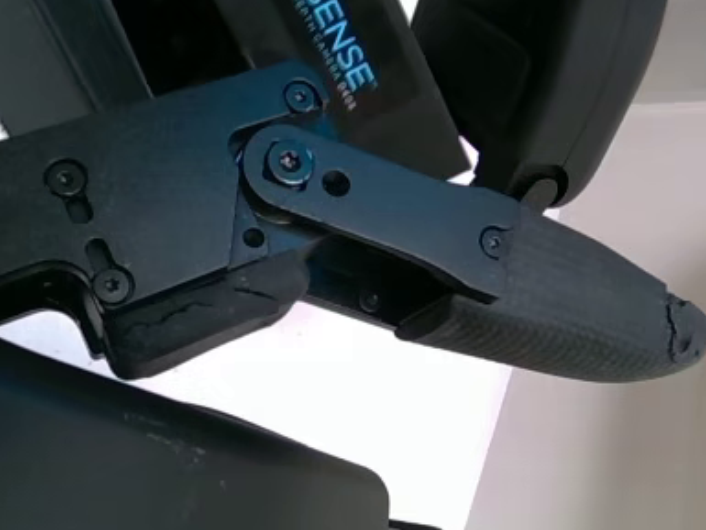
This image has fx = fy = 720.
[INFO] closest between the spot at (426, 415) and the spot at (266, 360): spot at (266, 360)
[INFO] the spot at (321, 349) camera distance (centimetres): 43.8
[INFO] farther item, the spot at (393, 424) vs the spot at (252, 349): spot at (393, 424)
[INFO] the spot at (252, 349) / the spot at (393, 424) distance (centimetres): 23.3
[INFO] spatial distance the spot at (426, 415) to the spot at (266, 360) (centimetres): 29.0
